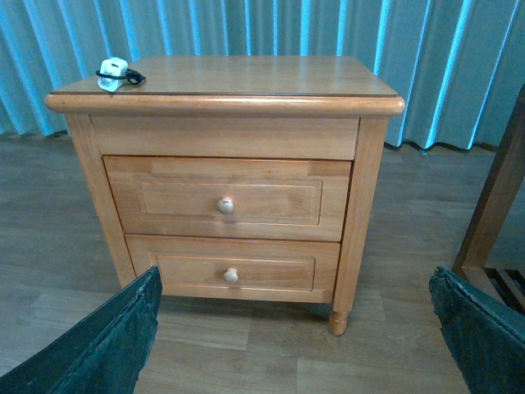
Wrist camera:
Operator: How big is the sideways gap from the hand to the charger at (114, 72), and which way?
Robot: 0.200m to the left
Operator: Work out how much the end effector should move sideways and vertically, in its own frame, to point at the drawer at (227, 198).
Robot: 0.065m to the left and 0.182m down
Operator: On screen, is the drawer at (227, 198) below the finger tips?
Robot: no
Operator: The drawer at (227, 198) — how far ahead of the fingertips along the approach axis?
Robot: approx. 0.367m
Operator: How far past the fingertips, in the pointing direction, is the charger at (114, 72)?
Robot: approx. 0.365m
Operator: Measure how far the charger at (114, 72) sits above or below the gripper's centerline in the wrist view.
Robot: 0.004m up
